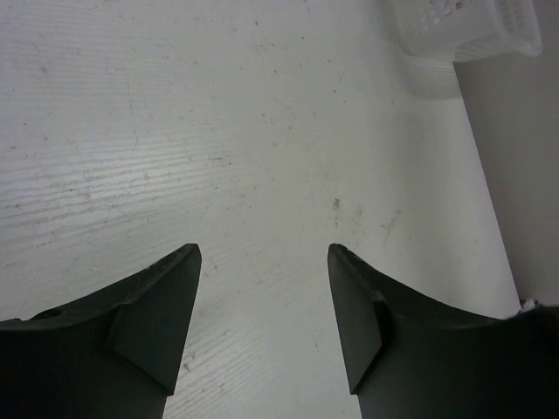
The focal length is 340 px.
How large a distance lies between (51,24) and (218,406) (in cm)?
22.7

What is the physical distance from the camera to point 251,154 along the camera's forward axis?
0.795 ft

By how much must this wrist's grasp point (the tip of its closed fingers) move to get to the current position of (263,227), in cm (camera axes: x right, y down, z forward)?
(-0.2, -0.7, 9.0)

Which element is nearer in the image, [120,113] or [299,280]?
[120,113]

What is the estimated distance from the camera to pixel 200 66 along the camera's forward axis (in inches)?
8.92

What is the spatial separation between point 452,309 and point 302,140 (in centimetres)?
22.0

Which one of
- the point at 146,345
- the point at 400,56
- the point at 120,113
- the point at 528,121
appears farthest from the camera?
the point at 528,121

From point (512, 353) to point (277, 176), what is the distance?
22.2cm

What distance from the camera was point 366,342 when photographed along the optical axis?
0.088m

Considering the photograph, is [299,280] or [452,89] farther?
[452,89]

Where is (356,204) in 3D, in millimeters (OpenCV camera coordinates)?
(77, -9, 313)

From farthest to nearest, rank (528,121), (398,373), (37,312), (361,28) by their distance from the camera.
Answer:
1. (528,121)
2. (361,28)
3. (37,312)
4. (398,373)

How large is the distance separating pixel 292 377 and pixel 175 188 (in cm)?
15.0

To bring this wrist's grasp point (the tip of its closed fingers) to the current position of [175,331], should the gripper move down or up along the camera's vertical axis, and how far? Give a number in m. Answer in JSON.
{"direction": "down", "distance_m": 0.023}

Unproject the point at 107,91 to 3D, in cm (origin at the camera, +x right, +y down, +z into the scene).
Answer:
(-9.1, -6.8, 18.5)

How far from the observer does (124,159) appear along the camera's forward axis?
0.185 metres

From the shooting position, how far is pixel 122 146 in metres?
0.186

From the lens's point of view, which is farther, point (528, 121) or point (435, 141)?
point (528, 121)

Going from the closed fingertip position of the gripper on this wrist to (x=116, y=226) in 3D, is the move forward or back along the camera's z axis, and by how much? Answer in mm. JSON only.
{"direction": "forward", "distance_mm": 28}

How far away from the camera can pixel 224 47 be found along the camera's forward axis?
0.796ft

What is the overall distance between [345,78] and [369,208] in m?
0.129

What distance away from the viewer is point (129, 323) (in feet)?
0.263

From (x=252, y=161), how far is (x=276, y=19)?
13.3 centimetres

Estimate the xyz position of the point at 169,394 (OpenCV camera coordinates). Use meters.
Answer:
(-0.034, 0.059, 0.111)

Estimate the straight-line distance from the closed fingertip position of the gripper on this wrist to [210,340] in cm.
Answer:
8.4

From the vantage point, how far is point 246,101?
247 mm

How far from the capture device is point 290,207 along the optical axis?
259 mm
